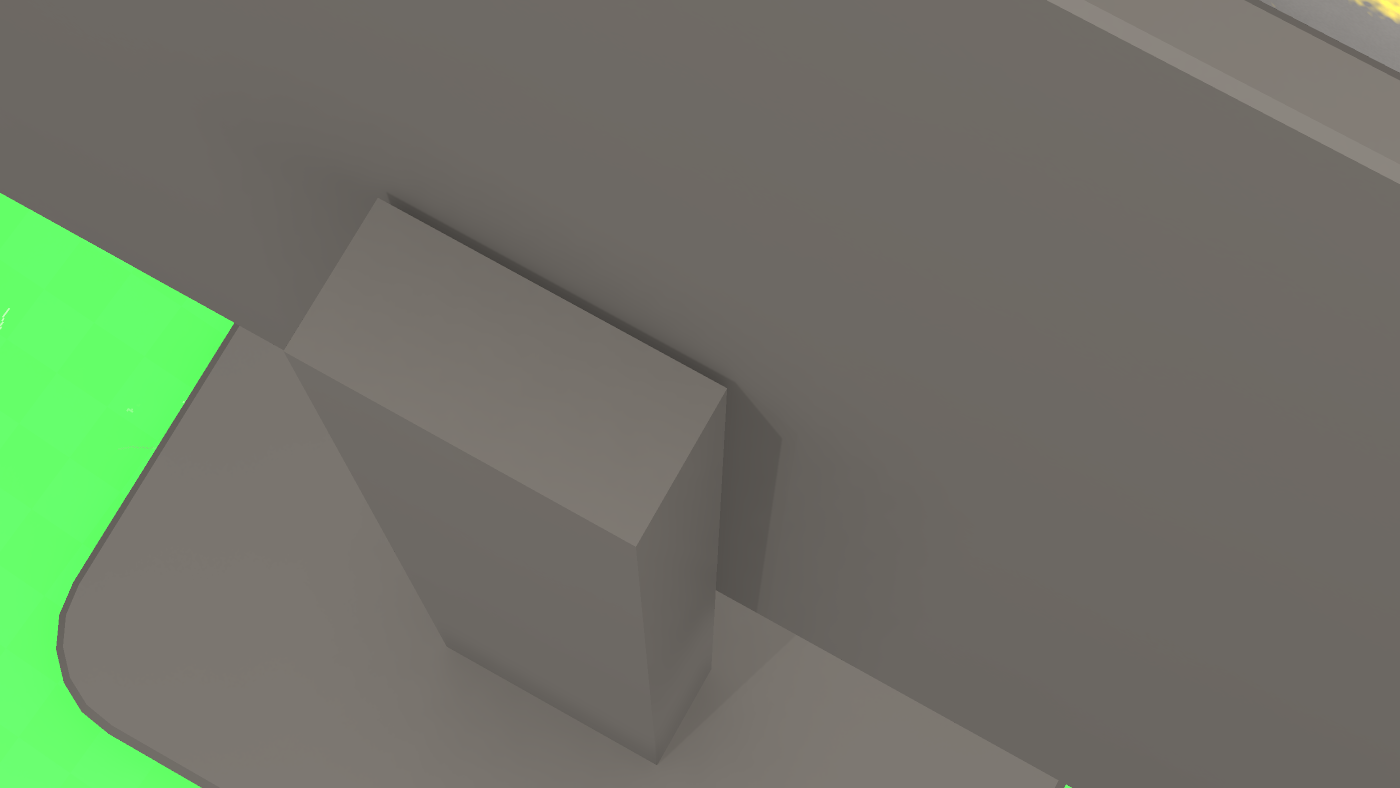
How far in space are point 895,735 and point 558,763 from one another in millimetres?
76

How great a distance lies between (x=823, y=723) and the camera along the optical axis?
0.647 metres

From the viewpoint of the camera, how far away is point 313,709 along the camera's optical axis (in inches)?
25.46

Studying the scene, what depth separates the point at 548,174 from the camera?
0.341m

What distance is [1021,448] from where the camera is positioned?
0.342 meters

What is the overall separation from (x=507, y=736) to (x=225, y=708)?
0.211ft

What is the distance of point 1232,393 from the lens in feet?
0.923

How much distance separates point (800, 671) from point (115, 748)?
6.21 inches

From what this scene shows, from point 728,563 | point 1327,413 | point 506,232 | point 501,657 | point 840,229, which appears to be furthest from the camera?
point 501,657

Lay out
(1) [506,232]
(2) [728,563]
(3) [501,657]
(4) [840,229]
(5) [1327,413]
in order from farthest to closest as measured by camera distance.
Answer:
(3) [501,657], (2) [728,563], (1) [506,232], (4) [840,229], (5) [1327,413]

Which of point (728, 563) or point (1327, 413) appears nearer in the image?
point (1327, 413)

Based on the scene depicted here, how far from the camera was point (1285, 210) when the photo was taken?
0.761 ft

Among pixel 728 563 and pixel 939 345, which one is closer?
pixel 939 345

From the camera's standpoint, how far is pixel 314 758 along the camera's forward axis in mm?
644

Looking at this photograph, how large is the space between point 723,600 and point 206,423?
0.127m

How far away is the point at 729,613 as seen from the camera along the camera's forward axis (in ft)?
2.140

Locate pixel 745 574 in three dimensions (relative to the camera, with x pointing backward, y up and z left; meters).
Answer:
(-0.521, -0.033, -0.008)

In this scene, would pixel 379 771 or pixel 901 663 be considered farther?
pixel 379 771

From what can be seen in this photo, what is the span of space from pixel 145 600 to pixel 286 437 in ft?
0.161

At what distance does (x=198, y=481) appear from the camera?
659mm

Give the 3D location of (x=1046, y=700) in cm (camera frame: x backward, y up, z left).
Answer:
(-47.9, -5.1, -5.8)

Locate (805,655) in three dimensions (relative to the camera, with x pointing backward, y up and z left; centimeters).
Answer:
(-65.0, -5.9, -2.4)

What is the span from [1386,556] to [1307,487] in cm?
1.5
